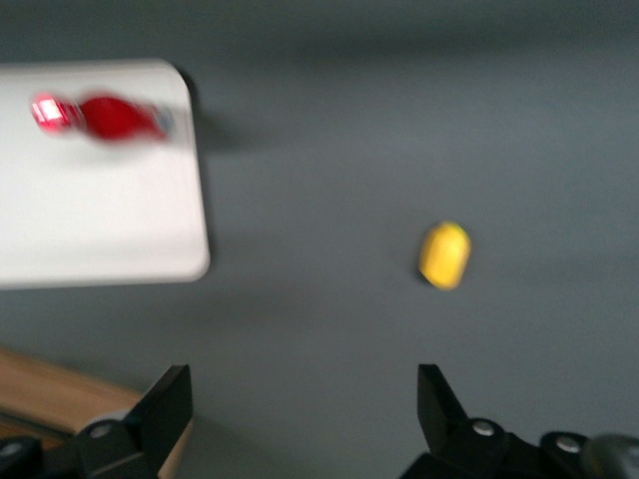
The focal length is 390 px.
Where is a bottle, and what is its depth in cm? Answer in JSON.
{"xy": [110, 119], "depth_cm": 34.3}
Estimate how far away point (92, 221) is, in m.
0.496
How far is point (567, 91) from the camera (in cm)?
46.9
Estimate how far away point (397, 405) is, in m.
0.574
